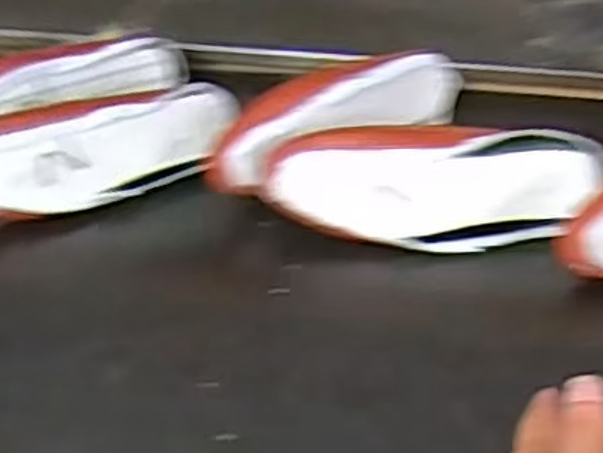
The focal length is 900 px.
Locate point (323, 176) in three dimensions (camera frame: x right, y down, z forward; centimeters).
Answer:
(1.8, -4.1, 73.5)

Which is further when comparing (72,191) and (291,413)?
(72,191)

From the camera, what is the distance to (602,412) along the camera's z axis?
16.51 inches

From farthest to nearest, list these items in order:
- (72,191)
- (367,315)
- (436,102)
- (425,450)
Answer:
(436,102), (72,191), (367,315), (425,450)

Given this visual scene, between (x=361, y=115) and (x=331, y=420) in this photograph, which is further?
(x=361, y=115)

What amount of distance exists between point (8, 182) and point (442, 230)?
0.37 m

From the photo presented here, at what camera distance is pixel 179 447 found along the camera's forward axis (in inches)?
22.81

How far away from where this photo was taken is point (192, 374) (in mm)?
627

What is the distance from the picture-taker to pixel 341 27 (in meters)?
1.04

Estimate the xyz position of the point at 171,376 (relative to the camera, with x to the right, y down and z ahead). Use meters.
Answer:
(-0.090, 0.104, 0.627)

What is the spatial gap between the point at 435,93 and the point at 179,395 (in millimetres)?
436

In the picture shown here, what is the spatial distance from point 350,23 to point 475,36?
0.15 metres

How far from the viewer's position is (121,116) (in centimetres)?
81.5

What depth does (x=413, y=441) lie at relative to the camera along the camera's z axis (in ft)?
1.89

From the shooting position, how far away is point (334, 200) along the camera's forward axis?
2.400 feet

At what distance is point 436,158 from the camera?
2.389 ft

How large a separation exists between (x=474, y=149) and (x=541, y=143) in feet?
0.19

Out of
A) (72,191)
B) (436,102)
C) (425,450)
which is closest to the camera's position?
(425,450)

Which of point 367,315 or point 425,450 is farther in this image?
point 367,315

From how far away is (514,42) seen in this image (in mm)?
993

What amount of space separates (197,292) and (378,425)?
0.578 feet

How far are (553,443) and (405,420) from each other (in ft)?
0.60

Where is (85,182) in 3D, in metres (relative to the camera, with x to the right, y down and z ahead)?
(-0.192, -0.039, 0.806)
